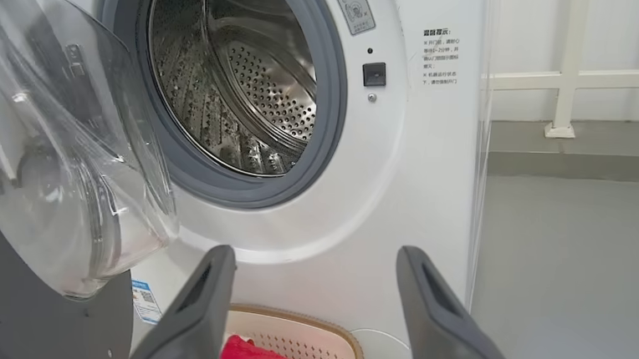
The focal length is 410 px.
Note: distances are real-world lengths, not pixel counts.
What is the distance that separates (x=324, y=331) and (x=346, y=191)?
211mm

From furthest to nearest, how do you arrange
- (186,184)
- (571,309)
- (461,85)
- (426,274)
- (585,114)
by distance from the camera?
(585,114) > (571,309) > (186,184) > (461,85) > (426,274)

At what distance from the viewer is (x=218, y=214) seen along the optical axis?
579mm

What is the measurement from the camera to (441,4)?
35.2 centimetres

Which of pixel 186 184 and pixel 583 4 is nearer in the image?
pixel 186 184

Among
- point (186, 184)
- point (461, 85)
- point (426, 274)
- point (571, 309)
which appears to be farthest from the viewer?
point (571, 309)

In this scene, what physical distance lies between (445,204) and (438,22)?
0.565 feet

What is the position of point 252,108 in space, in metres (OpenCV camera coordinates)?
(-0.145, -0.151, 0.891)

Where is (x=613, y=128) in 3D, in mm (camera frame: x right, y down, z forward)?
(838, -143, 1207)

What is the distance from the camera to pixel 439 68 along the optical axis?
37.2 centimetres

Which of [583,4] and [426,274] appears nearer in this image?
[426,274]

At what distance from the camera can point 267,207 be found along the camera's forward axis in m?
0.543

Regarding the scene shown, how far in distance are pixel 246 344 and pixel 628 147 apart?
111.1 cm

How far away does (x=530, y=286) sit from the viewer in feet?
2.550

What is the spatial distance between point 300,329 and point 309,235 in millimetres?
150

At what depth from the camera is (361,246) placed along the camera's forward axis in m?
0.484

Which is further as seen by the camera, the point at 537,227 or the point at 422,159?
the point at 537,227

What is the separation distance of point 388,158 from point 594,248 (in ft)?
2.233

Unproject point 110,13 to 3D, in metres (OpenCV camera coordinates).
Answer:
(-0.247, -0.196, 0.494)

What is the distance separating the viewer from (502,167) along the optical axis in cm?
118.4

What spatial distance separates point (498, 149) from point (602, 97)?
1.142 ft

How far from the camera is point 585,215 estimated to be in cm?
97.5

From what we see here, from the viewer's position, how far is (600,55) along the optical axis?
1149 millimetres
